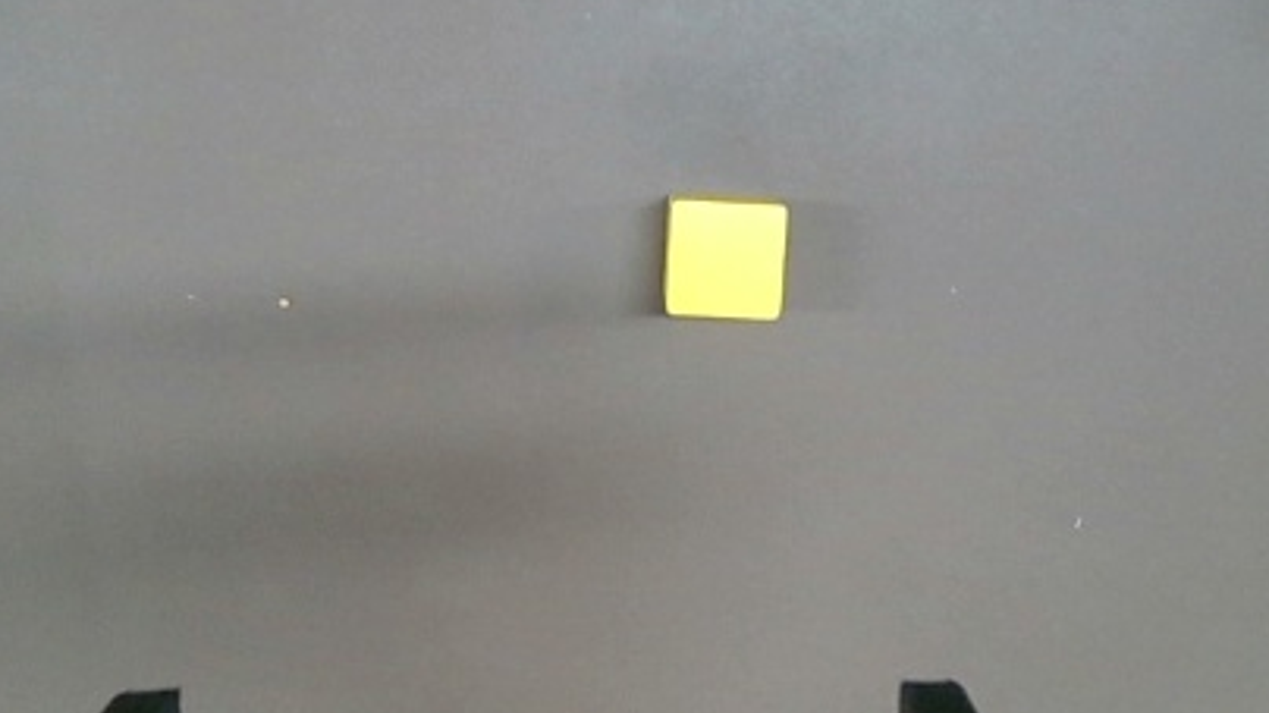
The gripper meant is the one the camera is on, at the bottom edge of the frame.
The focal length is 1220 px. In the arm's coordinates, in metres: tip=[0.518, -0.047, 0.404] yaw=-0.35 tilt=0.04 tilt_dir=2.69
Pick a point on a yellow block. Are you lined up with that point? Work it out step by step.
Yellow block: pixel (724, 243)
Spot straight below the gripper: (627, 296)
Error right in the picture: about 0.043 m
Error up in the picture: about 0.028 m
Picture right, in the arm's axes = (cos(yaw), sin(yaw)) = (cos(-0.35), sin(-0.35)) = (0.939, -0.343)
Picture up, in the arm's axes = (-sin(yaw), cos(yaw)) = (0.343, 0.939)
Move = error right * picture right + error up * picture up = 0.043 * (0.939, -0.343) + 0.028 * (0.343, 0.939) = (0.050, 0.012) m
Goal = tip + move = (0.518, -0.047) + (0.050, 0.012) = (0.568, -0.035) m
Length of the move = sqrt(0.050^2 + 0.012^2) = 0.051 m
Lined up (within 0.02 m)? 0.051 >= 0.02, so no
